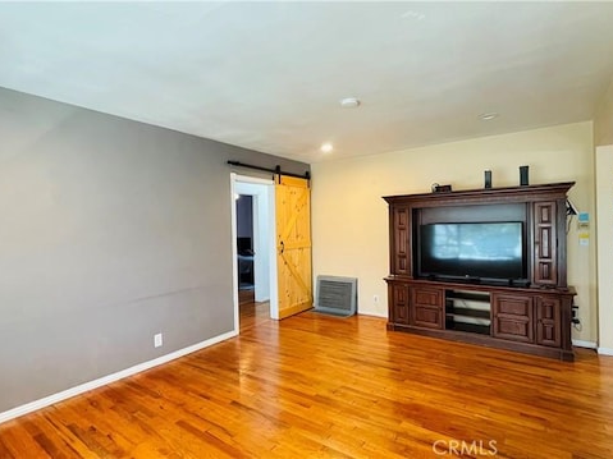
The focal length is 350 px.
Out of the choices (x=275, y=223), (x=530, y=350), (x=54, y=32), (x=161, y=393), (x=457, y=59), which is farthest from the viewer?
(x=275, y=223)

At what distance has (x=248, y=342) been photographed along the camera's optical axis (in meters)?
4.35

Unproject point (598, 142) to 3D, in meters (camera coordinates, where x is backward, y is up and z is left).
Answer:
(-3.63, 0.89, -2.97)

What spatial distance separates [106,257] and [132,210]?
52 cm

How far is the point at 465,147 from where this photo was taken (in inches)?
183

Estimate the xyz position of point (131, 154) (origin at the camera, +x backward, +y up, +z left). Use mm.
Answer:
(-3468, 748, 1738)

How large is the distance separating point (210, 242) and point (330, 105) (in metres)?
2.16

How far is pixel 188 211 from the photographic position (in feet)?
13.2

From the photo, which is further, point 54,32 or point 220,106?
point 220,106

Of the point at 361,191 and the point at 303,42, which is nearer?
the point at 303,42

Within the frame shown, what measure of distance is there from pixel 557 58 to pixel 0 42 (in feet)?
11.4

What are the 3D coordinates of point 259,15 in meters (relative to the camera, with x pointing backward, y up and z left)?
(-1.83, 1.11, 0.25)

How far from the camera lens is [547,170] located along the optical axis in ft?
13.7

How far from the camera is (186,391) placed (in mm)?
3045

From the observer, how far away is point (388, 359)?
3.70 m

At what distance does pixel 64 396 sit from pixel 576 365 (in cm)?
473

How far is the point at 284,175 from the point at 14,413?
4.05 metres

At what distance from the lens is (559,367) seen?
3459 mm

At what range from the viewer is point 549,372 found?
3343 millimetres

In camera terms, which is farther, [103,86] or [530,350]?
[530,350]

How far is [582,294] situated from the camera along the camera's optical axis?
4.00 metres

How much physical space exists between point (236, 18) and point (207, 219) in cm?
271

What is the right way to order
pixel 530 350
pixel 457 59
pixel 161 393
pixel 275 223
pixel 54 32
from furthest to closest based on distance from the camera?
pixel 275 223
pixel 530 350
pixel 161 393
pixel 457 59
pixel 54 32
